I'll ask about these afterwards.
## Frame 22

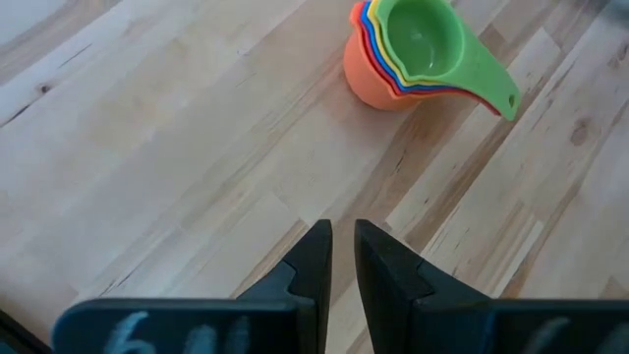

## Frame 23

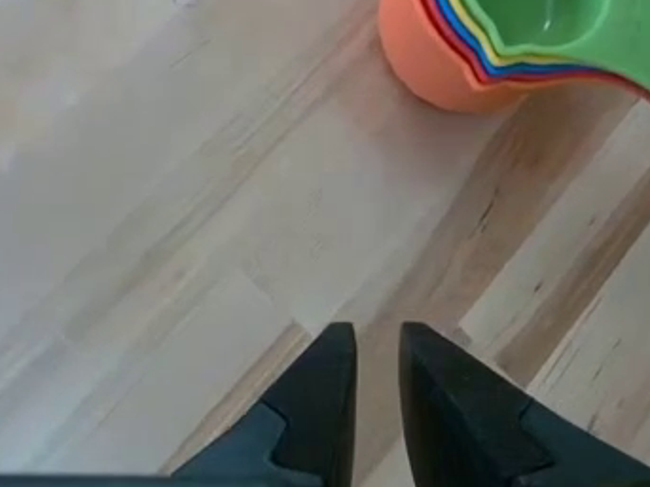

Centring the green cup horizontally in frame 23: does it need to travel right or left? left
